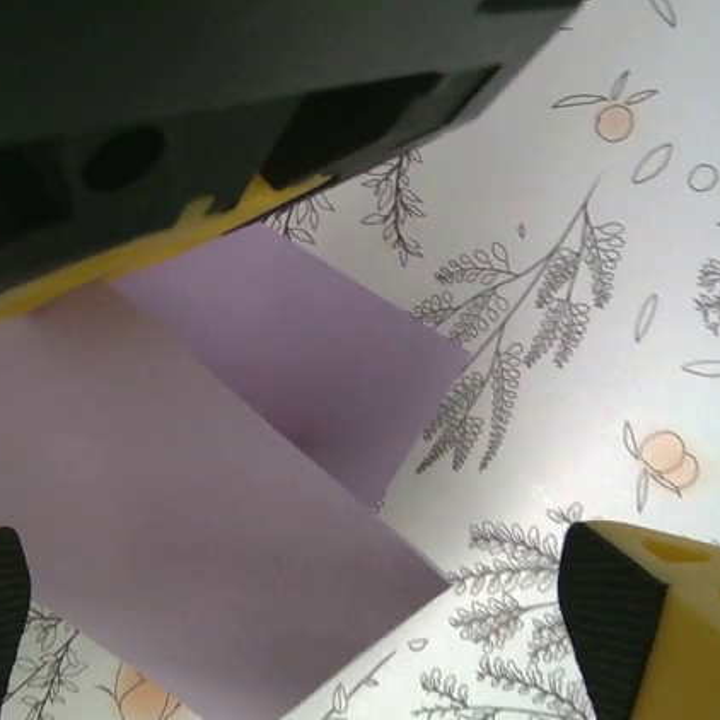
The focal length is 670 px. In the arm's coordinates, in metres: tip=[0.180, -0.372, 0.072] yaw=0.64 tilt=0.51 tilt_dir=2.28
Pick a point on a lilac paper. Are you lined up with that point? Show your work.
Lilac paper: at (335, 365)
Spot straight below the gripper: (299, 479)
Gap right in the picture: about 0.009 m
Gap up in the picture: about 0.025 m
Picture right, in the arm's axes = (cos(yaw), sin(yaw)) = (cos(0.64), sin(0.64)) = (0.802, 0.597)
Picture up, in the arm's axes = (-sin(yaw), cos(yaw)) = (-0.597, 0.802)
Move = gap right * picture right + gap up * picture up = 0.009 * (0.802, 0.597) + 0.025 * (-0.597, 0.802) = (-0.008, 0.025) m
New position = tip + move = (0.180, -0.372) + (-0.008, 0.025) = (0.172, -0.347) m
Length of the move = sqrt((-0.008)^2 + 0.025^2) = 0.026 m
Lined up (within 0.02 m)? 0.026 >= 0.02, so no
